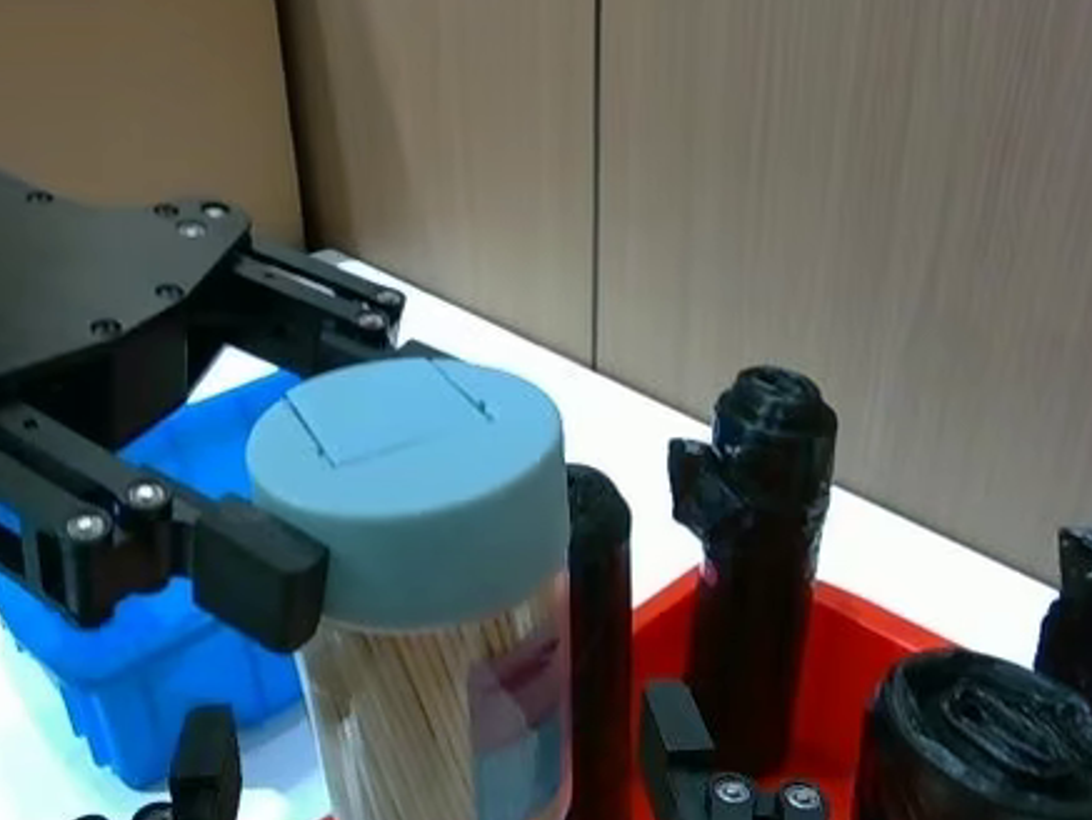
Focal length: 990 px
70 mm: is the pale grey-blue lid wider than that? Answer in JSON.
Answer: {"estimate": false}
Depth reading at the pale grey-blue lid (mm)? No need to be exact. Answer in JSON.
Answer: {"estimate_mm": 142}
